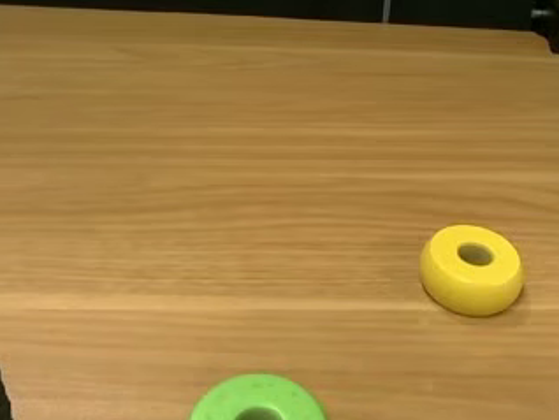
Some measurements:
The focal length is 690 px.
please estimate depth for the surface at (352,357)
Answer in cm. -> 29.5
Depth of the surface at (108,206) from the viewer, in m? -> 0.372
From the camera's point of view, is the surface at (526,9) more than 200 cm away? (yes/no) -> No
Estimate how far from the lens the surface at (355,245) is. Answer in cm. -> 35.6
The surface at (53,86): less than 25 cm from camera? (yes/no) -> No
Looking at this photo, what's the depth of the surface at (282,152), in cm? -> 42.4
